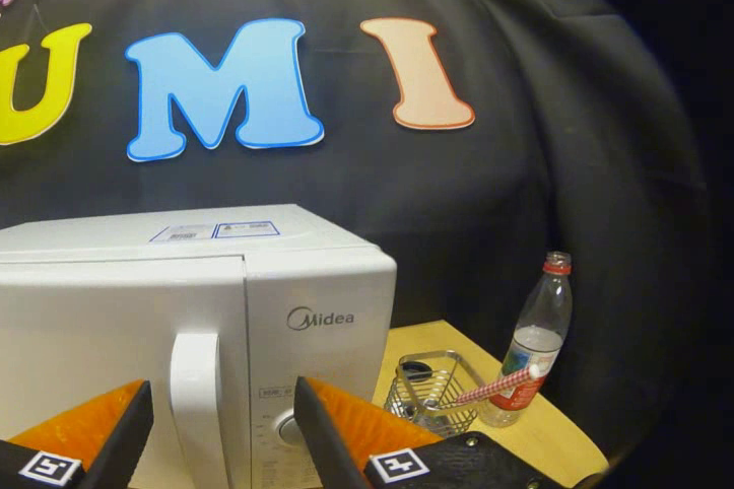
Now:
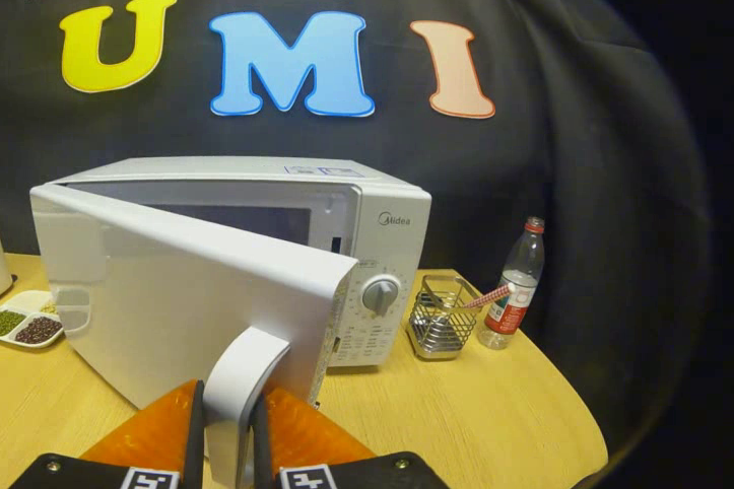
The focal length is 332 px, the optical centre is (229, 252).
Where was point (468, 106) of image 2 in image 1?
[441, 114]
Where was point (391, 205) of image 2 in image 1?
[308, 293]
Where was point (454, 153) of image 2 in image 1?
[429, 177]
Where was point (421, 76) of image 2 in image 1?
[380, 84]
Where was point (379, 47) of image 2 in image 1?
[325, 55]
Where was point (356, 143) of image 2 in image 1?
[304, 179]
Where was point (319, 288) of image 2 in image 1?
moved
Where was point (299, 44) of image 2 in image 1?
[226, 63]
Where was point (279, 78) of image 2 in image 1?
[204, 108]
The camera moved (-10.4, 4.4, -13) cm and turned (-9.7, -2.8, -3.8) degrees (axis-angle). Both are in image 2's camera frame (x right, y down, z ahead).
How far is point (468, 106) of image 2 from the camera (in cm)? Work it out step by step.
In image 1: (441, 114)
Lens distortion: too large to triangulate
Estimated depth: about 50.8 cm
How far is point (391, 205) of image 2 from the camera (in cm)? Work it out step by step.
In image 1: (308, 293)
Lens distortion: too large to triangulate
Estimated depth: about 26.6 cm
